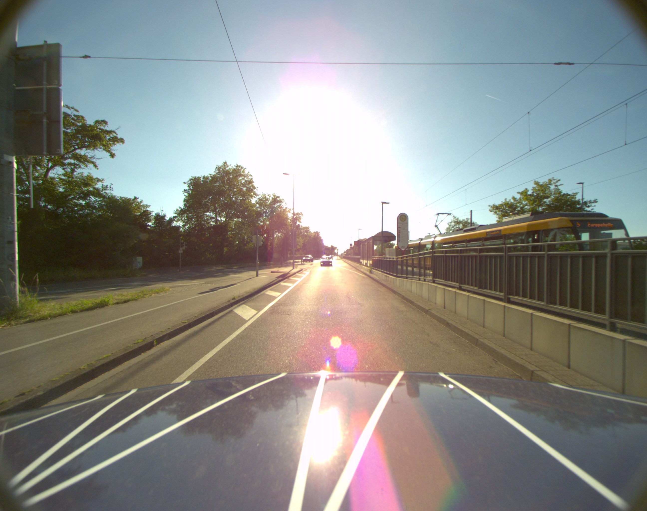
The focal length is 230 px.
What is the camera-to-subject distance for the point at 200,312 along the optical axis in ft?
20.8

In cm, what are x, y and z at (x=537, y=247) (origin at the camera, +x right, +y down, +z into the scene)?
(1230, -63, 1313)

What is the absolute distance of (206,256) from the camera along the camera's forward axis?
1345 inches

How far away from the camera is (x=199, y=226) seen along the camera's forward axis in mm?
32356

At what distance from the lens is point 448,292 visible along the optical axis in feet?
18.9

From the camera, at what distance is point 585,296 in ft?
8.47

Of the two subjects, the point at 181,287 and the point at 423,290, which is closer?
the point at 423,290

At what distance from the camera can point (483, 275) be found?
428 centimetres

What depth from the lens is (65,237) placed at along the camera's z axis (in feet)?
51.0

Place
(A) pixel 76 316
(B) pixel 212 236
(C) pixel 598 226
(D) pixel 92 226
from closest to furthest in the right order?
(A) pixel 76 316 → (C) pixel 598 226 → (D) pixel 92 226 → (B) pixel 212 236

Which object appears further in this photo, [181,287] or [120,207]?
[120,207]

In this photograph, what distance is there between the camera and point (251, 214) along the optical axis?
3242 cm

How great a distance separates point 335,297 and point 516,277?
6.11 m

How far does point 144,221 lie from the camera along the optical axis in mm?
28031

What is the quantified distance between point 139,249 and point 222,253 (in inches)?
506

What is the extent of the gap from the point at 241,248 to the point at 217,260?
4577 millimetres

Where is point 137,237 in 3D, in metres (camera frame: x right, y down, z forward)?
(-20.24, -2.20, 24.50)

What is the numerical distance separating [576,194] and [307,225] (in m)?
47.8

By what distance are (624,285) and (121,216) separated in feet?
83.1

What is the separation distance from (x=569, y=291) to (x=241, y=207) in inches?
1346

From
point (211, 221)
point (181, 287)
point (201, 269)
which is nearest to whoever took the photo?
point (181, 287)

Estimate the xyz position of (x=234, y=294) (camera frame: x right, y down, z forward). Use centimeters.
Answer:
(-379, 150, 951)

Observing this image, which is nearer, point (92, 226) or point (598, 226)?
point (598, 226)
